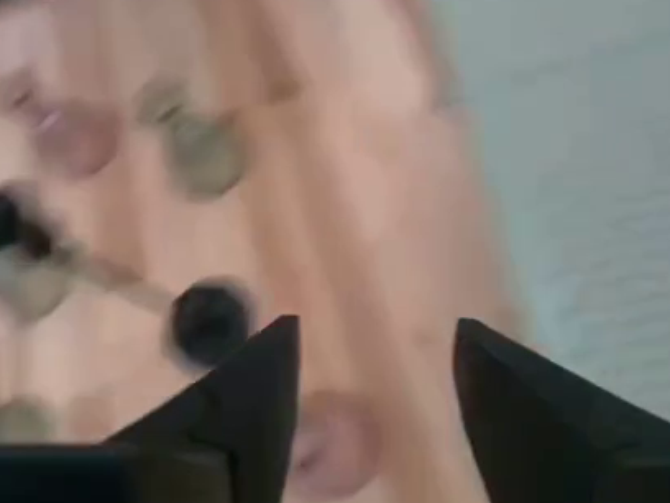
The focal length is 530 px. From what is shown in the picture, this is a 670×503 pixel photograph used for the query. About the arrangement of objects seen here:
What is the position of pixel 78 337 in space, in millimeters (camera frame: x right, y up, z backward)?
(-206, -69, -424)

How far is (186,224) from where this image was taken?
439 millimetres

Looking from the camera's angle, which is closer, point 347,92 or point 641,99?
point 641,99

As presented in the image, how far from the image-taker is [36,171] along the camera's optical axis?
494mm

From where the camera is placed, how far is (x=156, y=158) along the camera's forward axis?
0.468m

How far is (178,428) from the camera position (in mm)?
62

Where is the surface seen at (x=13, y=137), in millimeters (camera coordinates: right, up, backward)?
(-314, 112, -515)

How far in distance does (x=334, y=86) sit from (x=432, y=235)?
0.161 metres

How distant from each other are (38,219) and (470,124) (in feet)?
1.246

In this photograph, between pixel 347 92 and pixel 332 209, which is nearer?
pixel 332 209

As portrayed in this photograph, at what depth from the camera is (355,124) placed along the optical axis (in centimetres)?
43.6

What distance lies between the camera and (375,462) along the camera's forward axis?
1.135ft

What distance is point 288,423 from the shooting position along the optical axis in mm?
92

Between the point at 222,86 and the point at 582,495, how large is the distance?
47.3 centimetres

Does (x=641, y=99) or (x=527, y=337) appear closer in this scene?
(x=527, y=337)

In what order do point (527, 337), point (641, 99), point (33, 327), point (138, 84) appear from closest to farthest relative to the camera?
point (527, 337), point (641, 99), point (33, 327), point (138, 84)

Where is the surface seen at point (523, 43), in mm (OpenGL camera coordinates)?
(150, 166, -426)

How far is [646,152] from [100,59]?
491 mm

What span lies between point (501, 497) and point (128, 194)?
43.9 cm

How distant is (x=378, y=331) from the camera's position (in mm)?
374

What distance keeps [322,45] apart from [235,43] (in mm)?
85

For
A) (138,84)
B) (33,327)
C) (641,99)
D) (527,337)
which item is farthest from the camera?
(138,84)

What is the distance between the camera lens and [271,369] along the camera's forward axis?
0.260 feet
